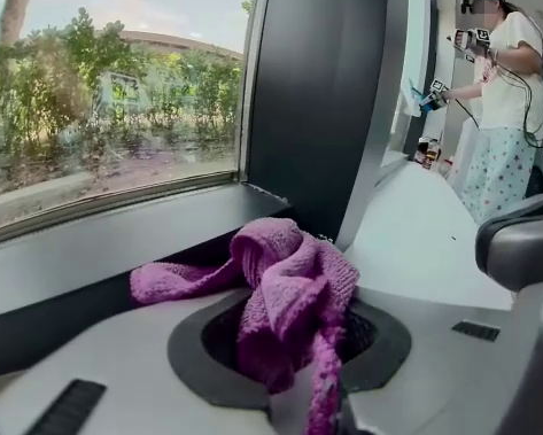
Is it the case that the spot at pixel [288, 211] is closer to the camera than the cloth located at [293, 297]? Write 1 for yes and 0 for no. 0
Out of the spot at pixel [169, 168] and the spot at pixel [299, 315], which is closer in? The spot at pixel [299, 315].
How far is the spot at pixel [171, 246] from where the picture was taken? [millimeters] 92 millimeters.
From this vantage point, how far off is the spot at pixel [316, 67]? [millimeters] 90 millimeters.
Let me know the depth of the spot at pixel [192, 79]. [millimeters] 118 millimeters.
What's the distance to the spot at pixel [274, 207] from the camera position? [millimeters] 143 millimeters.
